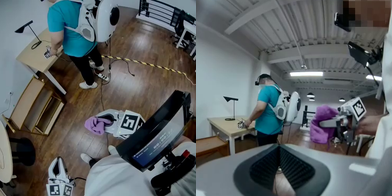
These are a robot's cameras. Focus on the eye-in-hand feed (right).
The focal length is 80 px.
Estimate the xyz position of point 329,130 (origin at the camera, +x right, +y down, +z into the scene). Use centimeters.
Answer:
(13.6, 11.8, 28.9)

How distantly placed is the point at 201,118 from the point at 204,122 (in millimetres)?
104

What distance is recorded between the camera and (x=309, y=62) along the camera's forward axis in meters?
3.09

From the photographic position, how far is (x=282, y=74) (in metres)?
3.87

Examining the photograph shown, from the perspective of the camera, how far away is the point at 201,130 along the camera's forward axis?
0.70m

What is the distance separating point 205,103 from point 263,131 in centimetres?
119.9

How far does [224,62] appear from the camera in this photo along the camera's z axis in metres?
1.16

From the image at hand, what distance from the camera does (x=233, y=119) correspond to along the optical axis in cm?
114.0

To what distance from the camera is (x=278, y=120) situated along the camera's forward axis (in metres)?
0.97

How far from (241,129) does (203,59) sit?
1415 mm

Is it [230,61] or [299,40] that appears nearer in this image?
[230,61]

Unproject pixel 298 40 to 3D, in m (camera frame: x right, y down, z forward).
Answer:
(0.187, -1.500, 1.912)

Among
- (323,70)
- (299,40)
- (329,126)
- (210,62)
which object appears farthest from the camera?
(323,70)

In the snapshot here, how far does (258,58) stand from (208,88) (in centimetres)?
161.6

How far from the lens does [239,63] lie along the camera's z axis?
1565mm

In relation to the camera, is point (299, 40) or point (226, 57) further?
point (299, 40)

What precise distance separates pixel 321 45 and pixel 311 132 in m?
2.36

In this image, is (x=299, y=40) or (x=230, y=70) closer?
(x=230, y=70)

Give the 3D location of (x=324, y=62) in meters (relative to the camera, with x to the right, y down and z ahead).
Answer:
(1.202, -1.340, 3.044)

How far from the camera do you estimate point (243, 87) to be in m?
1.72

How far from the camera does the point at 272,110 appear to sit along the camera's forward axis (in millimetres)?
907

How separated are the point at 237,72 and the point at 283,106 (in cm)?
147.6

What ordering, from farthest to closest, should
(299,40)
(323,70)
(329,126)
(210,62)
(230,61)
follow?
(323,70)
(299,40)
(230,61)
(210,62)
(329,126)
